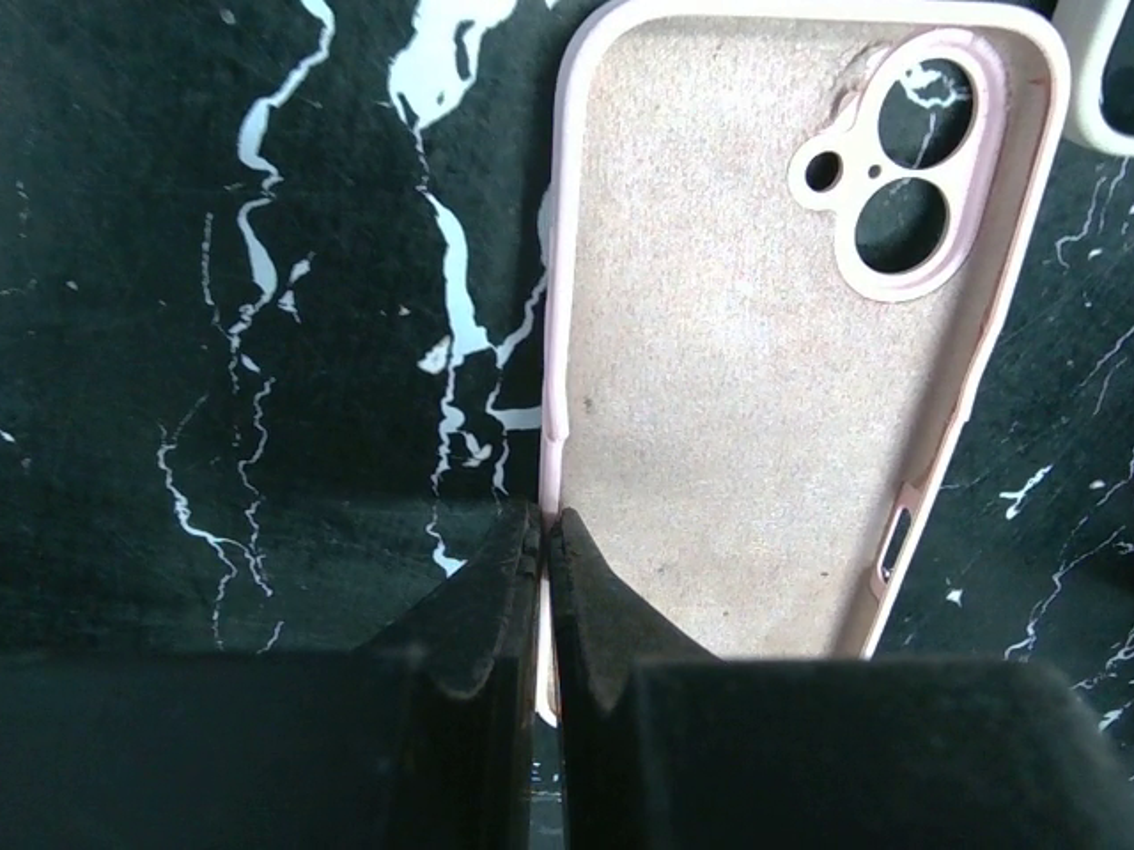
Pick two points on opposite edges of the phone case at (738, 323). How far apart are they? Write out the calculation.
True size: about 8.4 cm
Edges: (546, 314), (995, 336)
Apparent size = sqrt((995 - 546)^2 + (336 - 314)^2) = 450 px
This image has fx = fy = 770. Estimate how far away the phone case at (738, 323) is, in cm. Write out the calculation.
Depth = focal length * true size / apparent size = 770 * 8.4 / 450 = 14.4 cm
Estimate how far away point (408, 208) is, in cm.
12.0
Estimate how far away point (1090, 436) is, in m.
0.171
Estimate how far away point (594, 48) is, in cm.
10.9
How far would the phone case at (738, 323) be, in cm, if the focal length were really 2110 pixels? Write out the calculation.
Depth = focal length * true size / apparent size = 2110 * 8.4 / 450 = 39.4 cm
